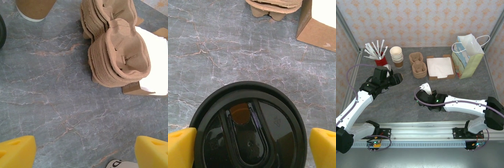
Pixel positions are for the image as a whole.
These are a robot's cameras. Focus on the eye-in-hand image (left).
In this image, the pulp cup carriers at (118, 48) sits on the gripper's right.
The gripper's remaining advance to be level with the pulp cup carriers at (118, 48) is twenty-five centimetres.
